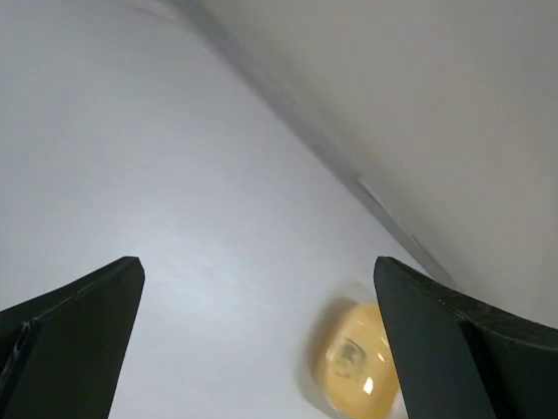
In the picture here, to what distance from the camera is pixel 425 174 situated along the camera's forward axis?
1.627 feet

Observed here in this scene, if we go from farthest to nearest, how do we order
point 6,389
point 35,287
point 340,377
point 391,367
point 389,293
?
point 391,367, point 340,377, point 35,287, point 389,293, point 6,389

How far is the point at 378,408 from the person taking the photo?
0.513 m

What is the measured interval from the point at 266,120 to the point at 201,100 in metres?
0.083

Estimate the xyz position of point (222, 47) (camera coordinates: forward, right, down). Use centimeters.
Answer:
(44.2, -6.3, -18.1)

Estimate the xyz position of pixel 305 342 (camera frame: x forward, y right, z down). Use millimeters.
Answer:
(474, 32, 162)

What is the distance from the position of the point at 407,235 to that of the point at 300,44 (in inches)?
12.78

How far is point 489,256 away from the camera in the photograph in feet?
1.868

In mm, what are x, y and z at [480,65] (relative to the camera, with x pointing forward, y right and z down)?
(345, 175, -125)

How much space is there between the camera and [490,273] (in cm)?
60.3

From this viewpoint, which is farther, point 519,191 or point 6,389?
point 519,191

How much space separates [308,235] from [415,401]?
14.94 inches

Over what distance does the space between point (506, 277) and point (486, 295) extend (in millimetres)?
89

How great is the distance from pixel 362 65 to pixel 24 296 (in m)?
0.380

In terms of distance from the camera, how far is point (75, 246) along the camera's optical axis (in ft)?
1.121

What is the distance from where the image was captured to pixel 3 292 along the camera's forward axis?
1.013ft

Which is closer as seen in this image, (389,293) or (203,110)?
(389,293)

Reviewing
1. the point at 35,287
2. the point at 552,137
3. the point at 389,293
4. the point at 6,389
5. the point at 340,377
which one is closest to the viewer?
the point at 6,389

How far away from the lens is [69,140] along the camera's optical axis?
346 mm

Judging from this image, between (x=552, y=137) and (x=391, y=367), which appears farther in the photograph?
(x=391, y=367)

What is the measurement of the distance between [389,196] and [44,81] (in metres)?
0.440

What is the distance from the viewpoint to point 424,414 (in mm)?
103

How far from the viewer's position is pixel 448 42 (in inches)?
13.48
